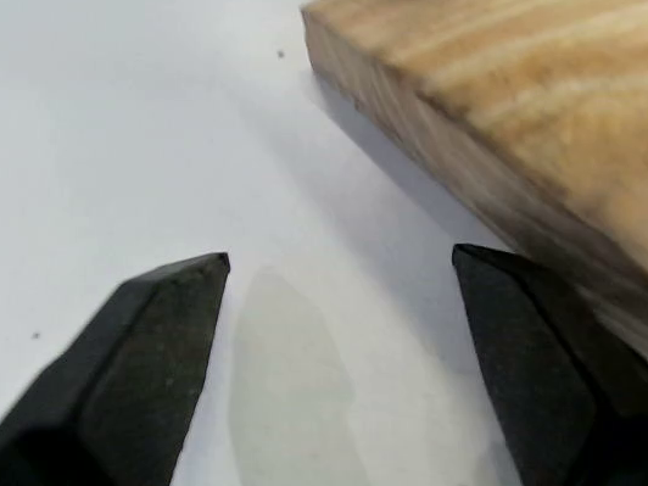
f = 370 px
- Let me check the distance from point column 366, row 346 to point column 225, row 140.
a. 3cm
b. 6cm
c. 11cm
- c
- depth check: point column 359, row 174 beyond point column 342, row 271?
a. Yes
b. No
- a
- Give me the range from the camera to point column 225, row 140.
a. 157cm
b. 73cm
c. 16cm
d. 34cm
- c
